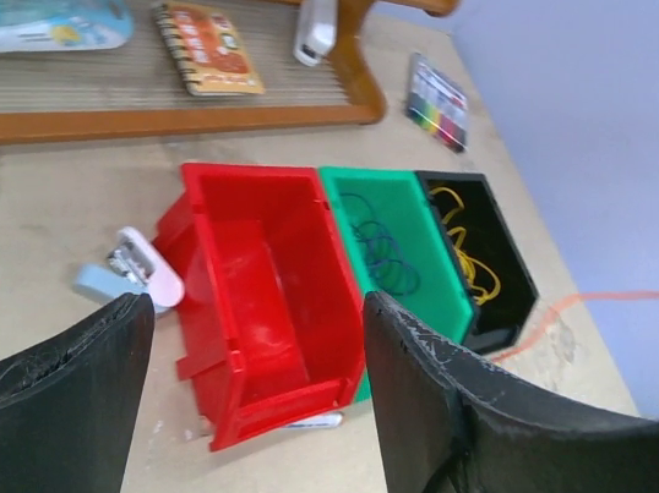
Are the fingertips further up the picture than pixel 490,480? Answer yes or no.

Yes.

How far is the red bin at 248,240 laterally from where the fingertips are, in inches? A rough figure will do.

Maybe 1 inch to the left.

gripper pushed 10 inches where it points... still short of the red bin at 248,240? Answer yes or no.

No.

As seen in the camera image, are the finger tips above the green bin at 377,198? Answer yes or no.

No.

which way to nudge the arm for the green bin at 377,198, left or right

Right, as far as I can tell.

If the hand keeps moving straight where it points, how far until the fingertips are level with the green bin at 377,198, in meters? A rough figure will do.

The green bin at 377,198 is 0.26 meters ahead.

